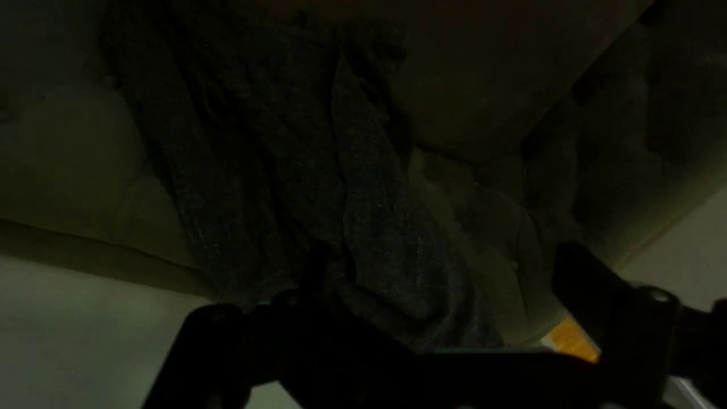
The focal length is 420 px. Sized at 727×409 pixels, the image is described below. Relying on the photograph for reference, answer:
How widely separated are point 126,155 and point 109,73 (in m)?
0.12

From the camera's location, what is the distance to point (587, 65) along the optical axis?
767mm

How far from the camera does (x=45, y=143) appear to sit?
0.47 meters

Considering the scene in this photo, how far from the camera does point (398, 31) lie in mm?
665

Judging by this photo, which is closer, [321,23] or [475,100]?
[321,23]

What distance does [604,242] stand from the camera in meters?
0.71

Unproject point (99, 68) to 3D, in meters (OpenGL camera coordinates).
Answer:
(-0.344, 0.179, -0.539)

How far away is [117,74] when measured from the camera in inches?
21.48

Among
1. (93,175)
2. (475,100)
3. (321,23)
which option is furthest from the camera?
(475,100)

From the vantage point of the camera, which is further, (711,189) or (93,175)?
(711,189)

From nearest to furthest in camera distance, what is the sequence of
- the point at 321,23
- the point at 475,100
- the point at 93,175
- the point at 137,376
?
the point at 93,175, the point at 137,376, the point at 321,23, the point at 475,100

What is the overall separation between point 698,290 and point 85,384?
943 millimetres

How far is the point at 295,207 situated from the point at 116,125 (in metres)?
0.24

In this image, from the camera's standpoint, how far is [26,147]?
1.499 ft

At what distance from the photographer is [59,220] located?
0.48 m

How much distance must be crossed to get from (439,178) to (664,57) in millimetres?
428

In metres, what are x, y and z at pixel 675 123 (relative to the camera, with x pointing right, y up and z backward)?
(0.477, 0.128, -0.643)

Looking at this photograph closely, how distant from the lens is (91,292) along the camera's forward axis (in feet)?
1.75

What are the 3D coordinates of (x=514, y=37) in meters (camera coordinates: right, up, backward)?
(0.248, 0.283, -0.696)

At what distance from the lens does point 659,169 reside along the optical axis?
0.65 meters

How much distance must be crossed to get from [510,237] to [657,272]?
0.811 ft

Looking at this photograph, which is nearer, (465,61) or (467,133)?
(465,61)

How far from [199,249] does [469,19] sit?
53.1 cm
